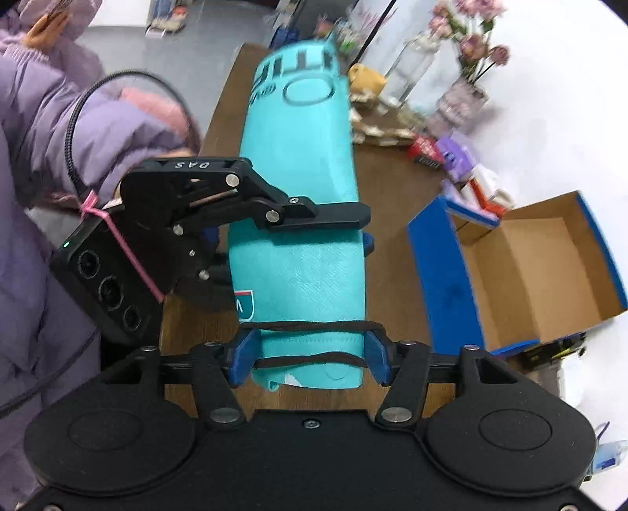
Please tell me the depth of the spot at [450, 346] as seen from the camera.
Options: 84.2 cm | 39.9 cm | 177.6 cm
39.9 cm
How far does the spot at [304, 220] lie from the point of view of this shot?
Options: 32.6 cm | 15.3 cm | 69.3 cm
15.3 cm
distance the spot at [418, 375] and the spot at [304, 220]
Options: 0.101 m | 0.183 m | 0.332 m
0.101 m
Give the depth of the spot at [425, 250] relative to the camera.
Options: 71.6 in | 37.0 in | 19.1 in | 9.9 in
19.1 in
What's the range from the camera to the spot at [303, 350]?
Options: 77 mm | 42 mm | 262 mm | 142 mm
142 mm
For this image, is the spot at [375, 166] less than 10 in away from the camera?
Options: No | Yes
No
